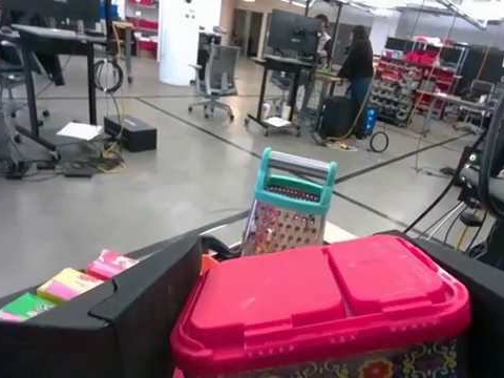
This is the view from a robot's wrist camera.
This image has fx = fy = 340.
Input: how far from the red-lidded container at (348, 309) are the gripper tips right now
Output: 0.040 metres.
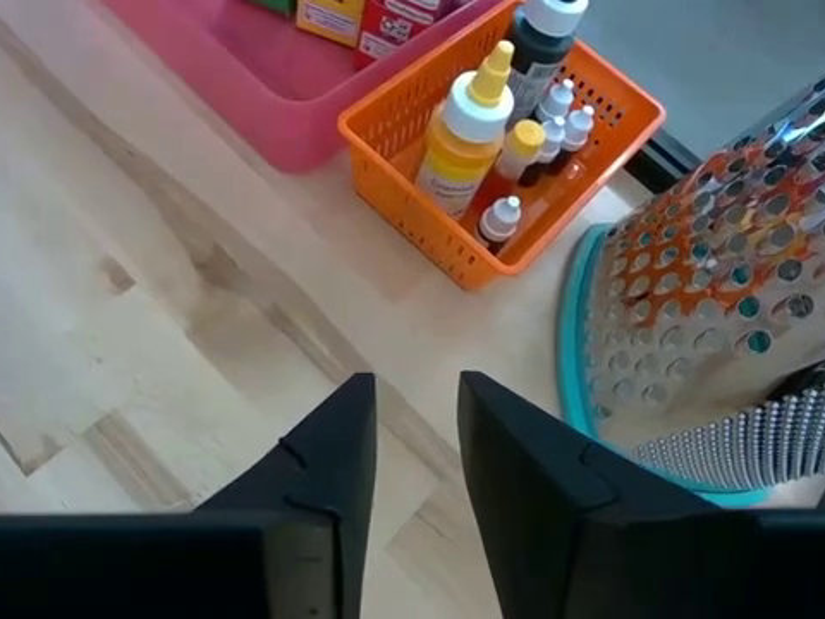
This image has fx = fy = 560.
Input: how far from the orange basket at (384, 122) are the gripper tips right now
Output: 0.218 metres.
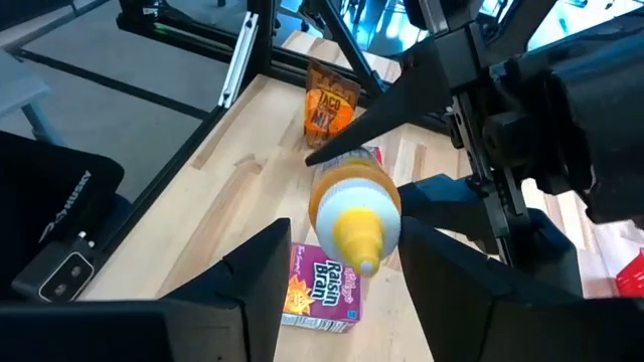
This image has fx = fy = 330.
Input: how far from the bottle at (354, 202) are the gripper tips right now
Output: 0.013 metres.
